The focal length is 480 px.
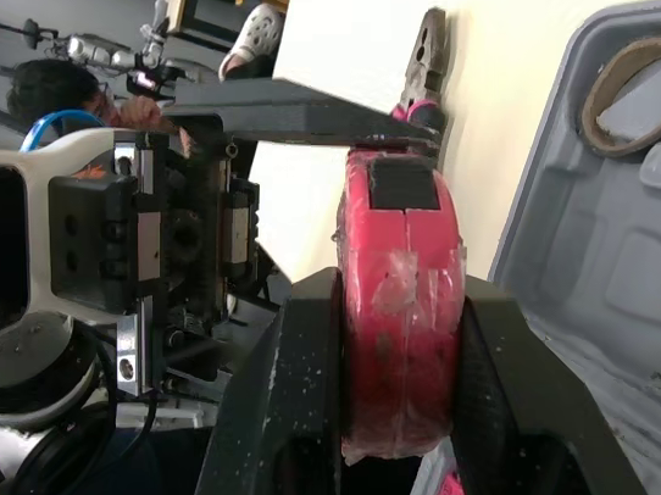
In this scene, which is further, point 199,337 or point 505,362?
point 199,337

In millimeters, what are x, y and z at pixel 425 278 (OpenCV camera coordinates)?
(14, 5, 72)

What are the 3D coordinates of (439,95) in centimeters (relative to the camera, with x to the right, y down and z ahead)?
(6.3, -8.7, 27.1)

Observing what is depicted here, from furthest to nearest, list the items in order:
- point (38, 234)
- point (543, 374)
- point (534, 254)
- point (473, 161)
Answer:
point (473, 161), point (534, 254), point (38, 234), point (543, 374)

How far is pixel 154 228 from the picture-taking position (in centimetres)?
13.5

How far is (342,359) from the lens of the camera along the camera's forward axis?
0.08 metres

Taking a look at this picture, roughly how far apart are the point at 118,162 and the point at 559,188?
155 mm

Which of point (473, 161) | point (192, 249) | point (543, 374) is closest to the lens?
point (543, 374)

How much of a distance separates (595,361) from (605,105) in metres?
0.09

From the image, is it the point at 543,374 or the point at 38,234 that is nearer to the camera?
the point at 543,374

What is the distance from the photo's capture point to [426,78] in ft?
0.88

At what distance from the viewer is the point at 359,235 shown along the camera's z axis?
0.07m

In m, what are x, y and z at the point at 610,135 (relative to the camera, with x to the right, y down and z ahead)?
(0.099, -0.040, 0.164)

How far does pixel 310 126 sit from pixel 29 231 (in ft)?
0.27

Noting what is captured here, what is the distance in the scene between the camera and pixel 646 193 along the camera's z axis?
0.15m

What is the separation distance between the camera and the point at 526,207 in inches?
7.24

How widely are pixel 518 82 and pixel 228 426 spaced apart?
0.22 m

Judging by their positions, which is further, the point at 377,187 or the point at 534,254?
the point at 534,254

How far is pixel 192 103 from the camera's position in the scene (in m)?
0.13

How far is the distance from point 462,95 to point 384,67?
0.10 m

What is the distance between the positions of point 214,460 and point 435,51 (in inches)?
10.16

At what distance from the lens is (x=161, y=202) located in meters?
0.14

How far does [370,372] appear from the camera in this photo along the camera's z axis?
73mm
